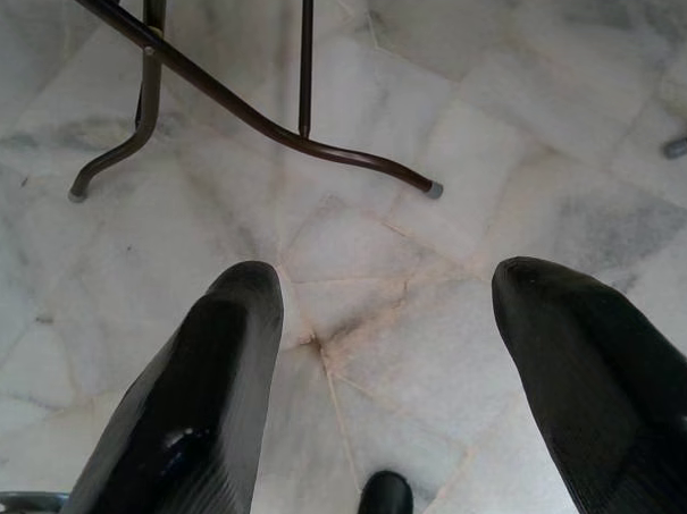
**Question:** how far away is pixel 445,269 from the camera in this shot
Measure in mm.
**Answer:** 705 millimeters.

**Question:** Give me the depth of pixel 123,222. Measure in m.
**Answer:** 0.806 meters.

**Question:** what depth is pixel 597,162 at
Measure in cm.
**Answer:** 74.5 centimeters.

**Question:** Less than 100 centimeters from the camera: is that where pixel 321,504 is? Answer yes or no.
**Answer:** Yes.

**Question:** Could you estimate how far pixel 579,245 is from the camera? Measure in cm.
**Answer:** 69.7 centimeters.

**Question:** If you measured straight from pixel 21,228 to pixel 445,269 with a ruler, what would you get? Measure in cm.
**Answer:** 76.2 centimeters.

